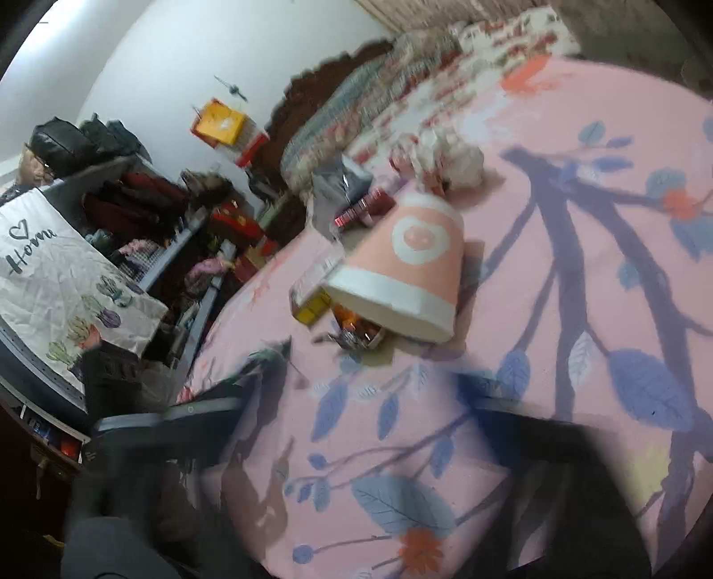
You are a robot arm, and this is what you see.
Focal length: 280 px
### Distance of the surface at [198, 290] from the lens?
154.7 cm

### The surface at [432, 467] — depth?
11.5 cm

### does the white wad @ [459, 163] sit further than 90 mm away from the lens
yep

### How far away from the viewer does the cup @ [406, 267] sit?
14.9 cm

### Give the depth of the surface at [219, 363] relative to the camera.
49.8 cm

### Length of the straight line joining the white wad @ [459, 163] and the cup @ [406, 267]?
11.5 cm

